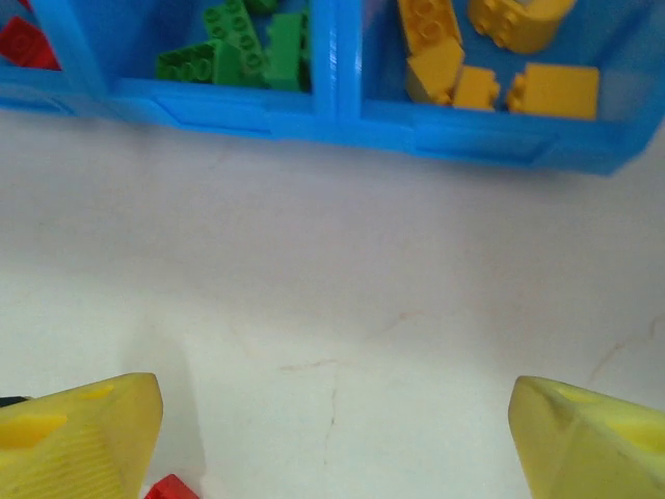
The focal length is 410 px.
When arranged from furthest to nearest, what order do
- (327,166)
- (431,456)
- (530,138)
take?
(327,166)
(431,456)
(530,138)

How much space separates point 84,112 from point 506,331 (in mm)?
304

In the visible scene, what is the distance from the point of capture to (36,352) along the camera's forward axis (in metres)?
0.28

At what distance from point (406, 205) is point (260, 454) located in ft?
0.58

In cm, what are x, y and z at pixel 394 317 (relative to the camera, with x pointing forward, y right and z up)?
(24.9, 3.9, -4.1)

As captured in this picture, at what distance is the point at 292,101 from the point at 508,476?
238mm

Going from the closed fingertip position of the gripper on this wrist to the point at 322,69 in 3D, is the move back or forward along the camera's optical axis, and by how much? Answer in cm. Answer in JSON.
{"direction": "forward", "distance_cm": 10.6}

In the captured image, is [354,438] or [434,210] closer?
[354,438]

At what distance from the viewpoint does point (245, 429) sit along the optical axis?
0.25 m

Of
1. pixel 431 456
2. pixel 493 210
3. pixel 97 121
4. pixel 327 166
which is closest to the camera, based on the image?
pixel 431 456

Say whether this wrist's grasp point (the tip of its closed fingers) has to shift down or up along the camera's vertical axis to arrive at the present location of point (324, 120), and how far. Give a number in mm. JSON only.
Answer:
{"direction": "up", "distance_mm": 104}

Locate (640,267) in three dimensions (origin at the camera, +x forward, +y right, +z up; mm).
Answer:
(235, 180, -11)

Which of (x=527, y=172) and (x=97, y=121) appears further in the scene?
(x=97, y=121)

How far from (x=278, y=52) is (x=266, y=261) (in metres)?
0.13

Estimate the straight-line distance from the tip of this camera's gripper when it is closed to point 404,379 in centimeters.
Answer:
15.9

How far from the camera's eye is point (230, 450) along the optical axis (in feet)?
0.81

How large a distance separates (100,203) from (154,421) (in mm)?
248

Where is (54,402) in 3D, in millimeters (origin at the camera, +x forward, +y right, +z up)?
(75, -51, -29)

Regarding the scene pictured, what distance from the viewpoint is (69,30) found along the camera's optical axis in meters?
0.22

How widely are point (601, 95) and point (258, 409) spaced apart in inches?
10.52

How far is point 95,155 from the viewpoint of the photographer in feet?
0.99

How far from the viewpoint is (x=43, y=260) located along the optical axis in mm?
290

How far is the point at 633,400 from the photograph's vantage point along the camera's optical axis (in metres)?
0.22

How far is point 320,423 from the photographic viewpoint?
242 millimetres

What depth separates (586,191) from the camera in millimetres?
248

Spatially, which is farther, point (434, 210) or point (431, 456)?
point (434, 210)

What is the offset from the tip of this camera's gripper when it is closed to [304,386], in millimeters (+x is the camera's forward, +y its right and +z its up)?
(154, -17, -49)
